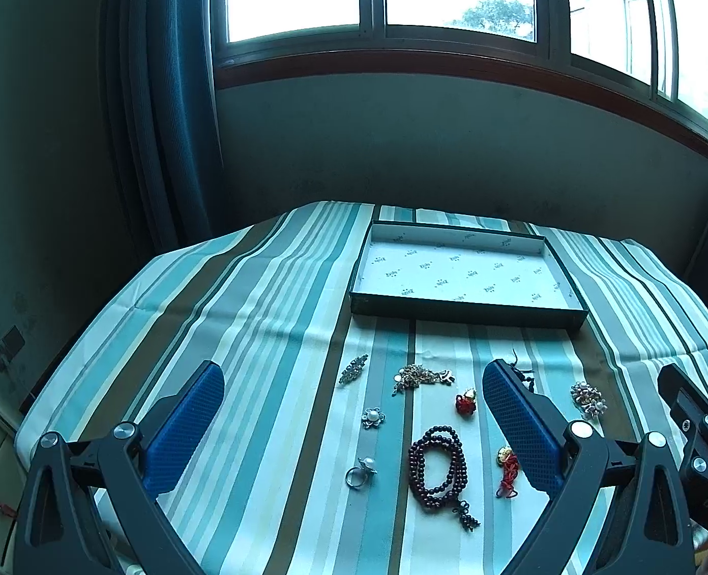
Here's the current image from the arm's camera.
Query: How far is it from the red charm at (465, 401) over to point (199, 391) in cm? Just the number.
Result: 25.7
Query: How far away from the viewer does the pearl flower brooch at (373, 417) sit in cm? Just the number.
Result: 28.0
Query: Tell me the distance between the camera and the shallow dark tray at (461, 312). Measure in cm. Just the number.
Result: 37.2
Query: Does point (371, 546) appear deeper in the image than the red charm at (465, 401)?
Result: no
Query: In this image, is the striped tablecloth at (263, 334) over 80 cm away from the camera?
Result: no
